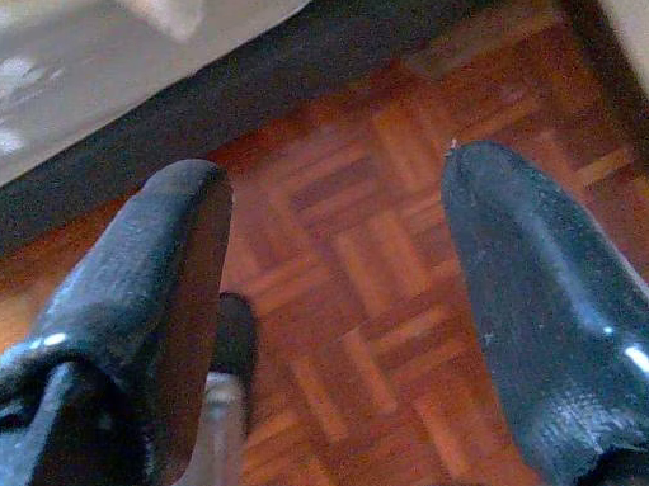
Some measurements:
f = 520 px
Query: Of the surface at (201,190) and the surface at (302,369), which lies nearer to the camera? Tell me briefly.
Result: Pretty sure it's the surface at (201,190).
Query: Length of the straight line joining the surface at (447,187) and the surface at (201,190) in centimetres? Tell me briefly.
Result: Around 4.7 cm.
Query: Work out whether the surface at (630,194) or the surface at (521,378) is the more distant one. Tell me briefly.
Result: The surface at (630,194) is farther.
